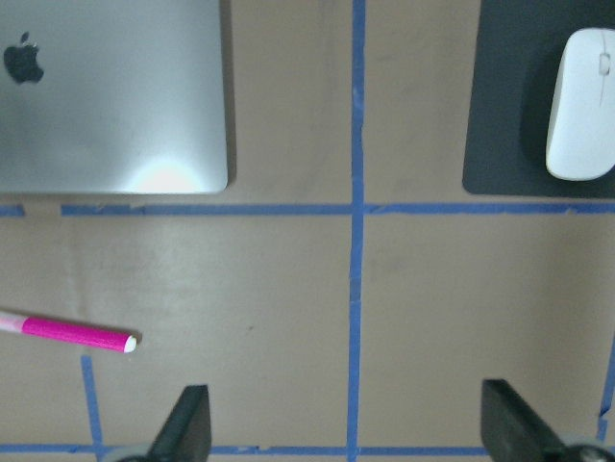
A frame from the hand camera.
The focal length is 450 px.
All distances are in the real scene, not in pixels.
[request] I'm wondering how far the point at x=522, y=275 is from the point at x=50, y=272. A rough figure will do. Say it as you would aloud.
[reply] sixteen inches
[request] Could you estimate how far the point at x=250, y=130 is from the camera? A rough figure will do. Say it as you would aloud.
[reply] fourteen inches
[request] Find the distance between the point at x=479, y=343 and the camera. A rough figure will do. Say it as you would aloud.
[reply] sixteen inches
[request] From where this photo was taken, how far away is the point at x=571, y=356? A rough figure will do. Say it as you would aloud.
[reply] sixteen inches
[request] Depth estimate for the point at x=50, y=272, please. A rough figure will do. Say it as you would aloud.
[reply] fifteen inches
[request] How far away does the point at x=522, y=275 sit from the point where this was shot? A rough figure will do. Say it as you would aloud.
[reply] fifteen inches
